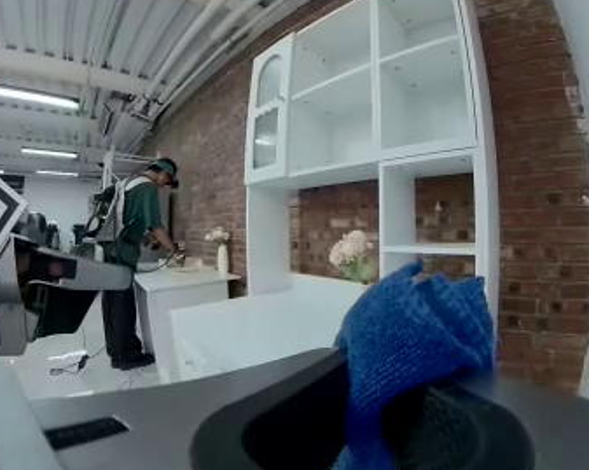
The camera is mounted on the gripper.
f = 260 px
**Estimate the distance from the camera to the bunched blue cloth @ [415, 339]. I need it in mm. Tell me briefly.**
74 mm from the camera.

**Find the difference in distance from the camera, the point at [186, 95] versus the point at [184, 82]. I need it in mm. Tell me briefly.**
447 mm, approximately.

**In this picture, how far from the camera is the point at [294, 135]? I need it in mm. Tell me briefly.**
1062 mm or so.

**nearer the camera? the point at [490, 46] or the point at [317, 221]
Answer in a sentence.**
The point at [490, 46] is nearer.

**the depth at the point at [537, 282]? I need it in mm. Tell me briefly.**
Estimated at 629 mm.

